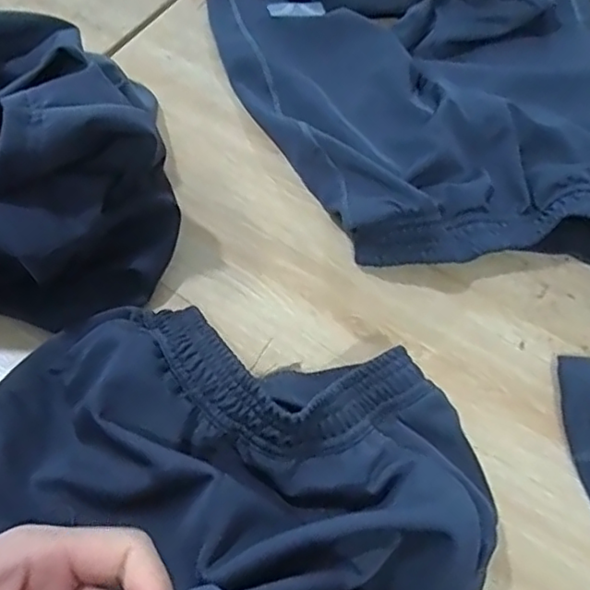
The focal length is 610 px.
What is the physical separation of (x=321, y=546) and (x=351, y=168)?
0.877ft

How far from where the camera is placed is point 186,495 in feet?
1.07

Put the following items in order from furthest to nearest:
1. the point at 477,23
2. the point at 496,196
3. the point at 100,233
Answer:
1. the point at 477,23
2. the point at 496,196
3. the point at 100,233

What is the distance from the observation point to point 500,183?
50.5cm

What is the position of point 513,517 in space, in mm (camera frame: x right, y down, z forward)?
(131, 134, 392)

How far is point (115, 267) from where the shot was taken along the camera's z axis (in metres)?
0.41

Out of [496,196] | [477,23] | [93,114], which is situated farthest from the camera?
[477,23]

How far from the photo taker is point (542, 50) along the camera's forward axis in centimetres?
61.3

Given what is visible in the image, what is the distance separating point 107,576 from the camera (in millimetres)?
226

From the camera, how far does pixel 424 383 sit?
1.291 ft

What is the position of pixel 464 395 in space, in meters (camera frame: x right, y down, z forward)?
(0.114, 0.067, 0.430)

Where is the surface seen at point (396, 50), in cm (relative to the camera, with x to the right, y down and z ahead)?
(8.9, -21.6, 53.8)

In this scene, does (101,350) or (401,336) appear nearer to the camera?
(101,350)

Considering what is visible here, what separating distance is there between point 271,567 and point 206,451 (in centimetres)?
7.6

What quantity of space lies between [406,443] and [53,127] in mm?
282

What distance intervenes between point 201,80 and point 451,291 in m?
0.29

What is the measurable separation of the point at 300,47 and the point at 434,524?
413 millimetres

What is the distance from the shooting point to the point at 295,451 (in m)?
0.36

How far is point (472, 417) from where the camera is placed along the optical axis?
1.384ft

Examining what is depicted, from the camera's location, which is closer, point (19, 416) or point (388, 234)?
point (19, 416)

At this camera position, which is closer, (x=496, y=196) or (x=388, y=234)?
(x=388, y=234)

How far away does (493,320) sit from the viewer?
0.46 m

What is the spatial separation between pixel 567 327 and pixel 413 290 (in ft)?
0.37
